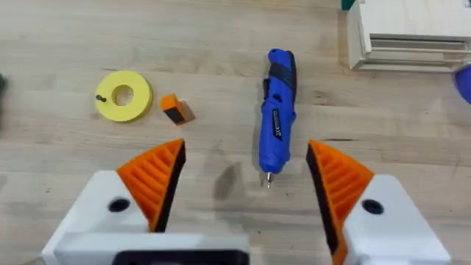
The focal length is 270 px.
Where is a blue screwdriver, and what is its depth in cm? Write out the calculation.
Position in the image: (280, 84)
Edges: (262, 117), (294, 119)
Span in pixels = √((294 - 262)² + (119 - 117)²) = 32 px
Actual span ≈ 5.1 cm
Depth = focal length · actual span / span in pixels = 270 · 5.1 / 32 = 43.0 cm
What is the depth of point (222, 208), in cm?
41.9
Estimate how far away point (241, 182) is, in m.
0.43
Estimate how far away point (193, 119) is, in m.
0.45
